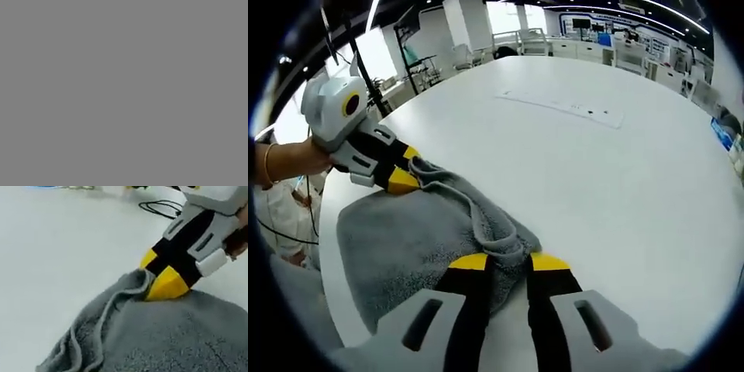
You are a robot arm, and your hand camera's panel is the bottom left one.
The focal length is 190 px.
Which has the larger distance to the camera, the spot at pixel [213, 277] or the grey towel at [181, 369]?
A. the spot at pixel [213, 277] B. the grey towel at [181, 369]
A
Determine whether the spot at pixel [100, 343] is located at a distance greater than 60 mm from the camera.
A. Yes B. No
A
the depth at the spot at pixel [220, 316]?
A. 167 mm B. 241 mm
A
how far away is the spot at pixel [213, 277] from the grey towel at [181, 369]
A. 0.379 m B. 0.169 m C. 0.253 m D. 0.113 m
C
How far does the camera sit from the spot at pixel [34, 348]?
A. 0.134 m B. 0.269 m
A
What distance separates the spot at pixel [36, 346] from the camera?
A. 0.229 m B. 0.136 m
B
